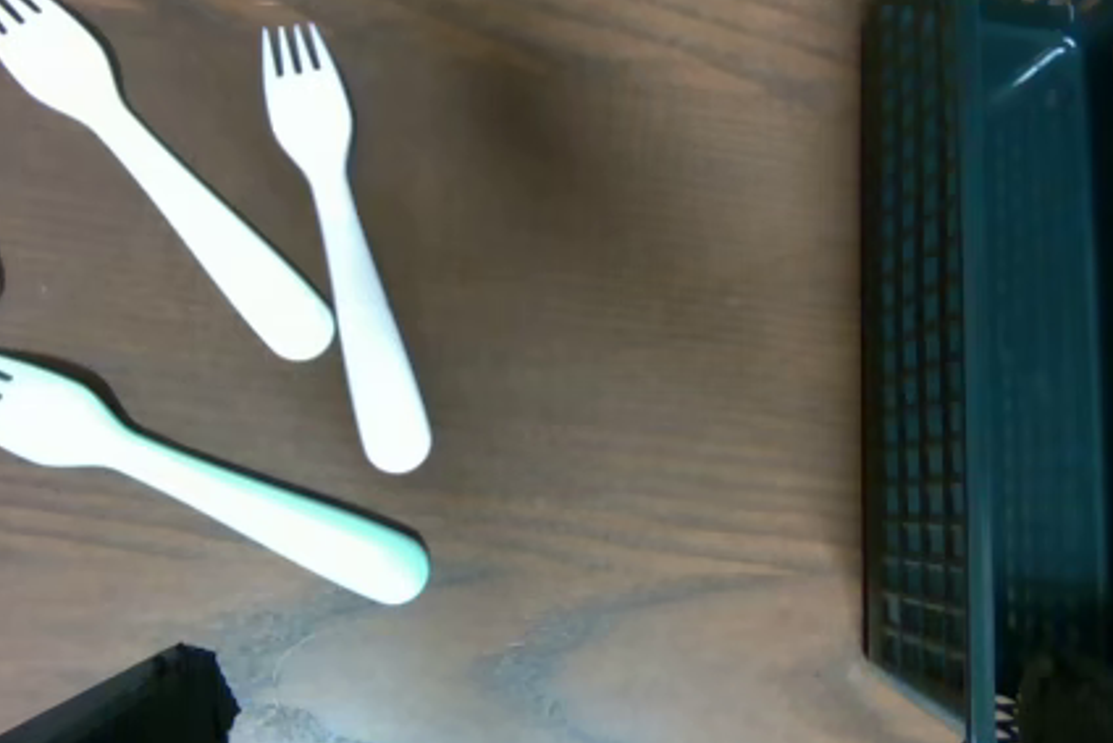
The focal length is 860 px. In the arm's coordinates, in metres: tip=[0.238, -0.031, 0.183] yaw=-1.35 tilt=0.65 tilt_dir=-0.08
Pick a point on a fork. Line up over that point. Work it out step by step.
Fork: pixel (22, 405)
Where the gripper would land: (484, 588)
Gap right in the picture ≈ -0.140 m
Gap up in the picture ≈ 0.054 m
Picture right, in the arm's axes = (cos(yaw), sin(yaw)) = (cos(-1.35), sin(-1.35)) = (0.219, -0.976)
Picture up, in the arm's axes = (-sin(yaw), cos(yaw)) = (0.976, 0.219)
Move = gap right × picture right + gap up × picture up = -0.140 × (0.219, -0.976) + 0.054 × (0.976, 0.219) = (0.022, 0.148) m
New position = tip + move = (0.238, -0.031) + (0.022, 0.148) = (0.260, 0.117) m
Distance to move = √(0.022² + 0.148²) = 0.150 m
Lined up before moving (within 0.02 m)? 0.150 ≥ 0.02, so no
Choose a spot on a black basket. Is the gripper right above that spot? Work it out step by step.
Black basket: pixel (1109, 510)
Where the gripper would land: (484, 588)
Gap right in the picture ≈ 0.236 m
Gap up in the picture ≈ 0.027 m
Picture right, in the arm's axes = (cos(yaw), sin(yaw)) = (cos(-1.35), sin(-1.35)) = (0.219, -0.976)
Picture up, in the arm's axes = (-sin(yaw), cos(yaw)) = (0.976, 0.219)
Move = gap right × picture right + gap up × picture up = 0.236 × (0.219, -0.976) + 0.027 × (0.976, 0.219) = (0.078, -0.224) m
New position = tip + move = (0.238, -0.031) + (0.078, -0.224) = (0.316, -0.255) m
Distance to move = √(0.078² + (-0.224)²) = 0.237 m
Lined up (within 0.02 m)? 0.237 ≥ 0.02, so no
